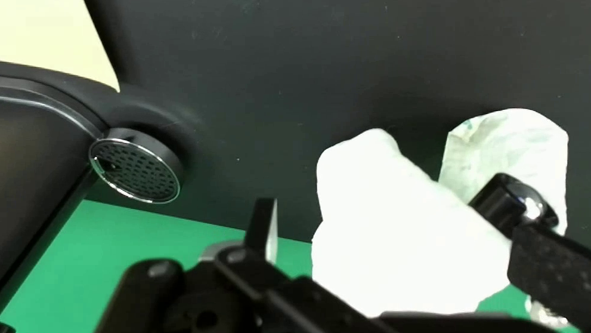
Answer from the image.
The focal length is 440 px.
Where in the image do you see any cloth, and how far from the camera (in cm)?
(401, 242), 19.9 cm
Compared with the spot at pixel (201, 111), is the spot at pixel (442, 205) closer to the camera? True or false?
true
